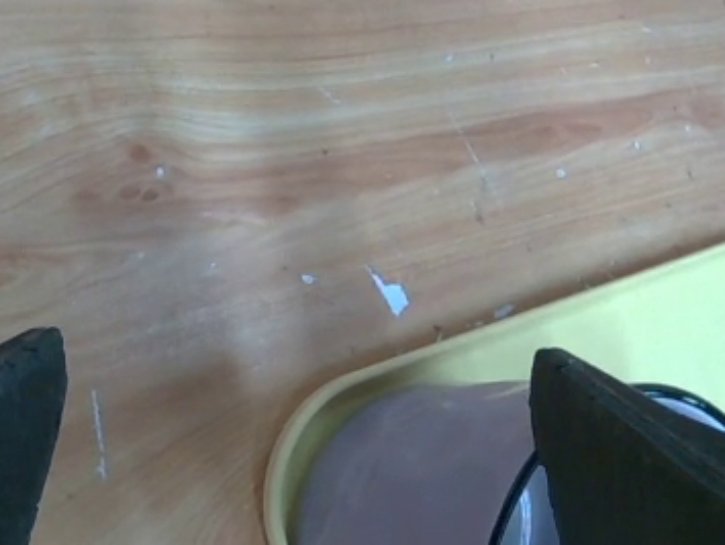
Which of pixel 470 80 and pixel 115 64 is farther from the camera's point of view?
pixel 470 80

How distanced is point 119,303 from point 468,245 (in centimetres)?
11.2

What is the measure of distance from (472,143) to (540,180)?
29mm

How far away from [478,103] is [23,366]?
182mm

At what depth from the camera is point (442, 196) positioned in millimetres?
253

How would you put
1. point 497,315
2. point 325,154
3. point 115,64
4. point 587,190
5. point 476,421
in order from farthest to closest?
point 587,190
point 497,315
point 325,154
point 115,64
point 476,421

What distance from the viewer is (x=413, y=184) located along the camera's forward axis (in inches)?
9.78

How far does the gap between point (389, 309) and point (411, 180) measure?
4.1 centimetres

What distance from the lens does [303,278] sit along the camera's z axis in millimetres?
227

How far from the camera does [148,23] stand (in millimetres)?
210

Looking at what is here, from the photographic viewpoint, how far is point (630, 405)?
114 millimetres

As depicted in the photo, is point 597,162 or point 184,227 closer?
point 184,227

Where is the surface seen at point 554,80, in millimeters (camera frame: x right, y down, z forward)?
(66, -67, 281)

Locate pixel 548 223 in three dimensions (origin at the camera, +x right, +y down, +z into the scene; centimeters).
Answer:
(6.2, -1.7, 27.4)

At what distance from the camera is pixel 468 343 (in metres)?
0.243

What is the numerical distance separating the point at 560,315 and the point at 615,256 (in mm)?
37

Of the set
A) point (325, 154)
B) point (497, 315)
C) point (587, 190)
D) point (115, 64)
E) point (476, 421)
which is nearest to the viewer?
point (476, 421)

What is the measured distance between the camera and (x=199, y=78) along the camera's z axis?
0.709 feet

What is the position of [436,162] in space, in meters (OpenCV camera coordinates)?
(0.023, -0.035, 0.253)

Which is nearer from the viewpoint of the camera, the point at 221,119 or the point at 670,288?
the point at 221,119

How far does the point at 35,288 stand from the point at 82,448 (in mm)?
41

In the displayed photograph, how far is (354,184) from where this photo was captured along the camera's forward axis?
0.781 feet

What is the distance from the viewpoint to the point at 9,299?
0.187 meters
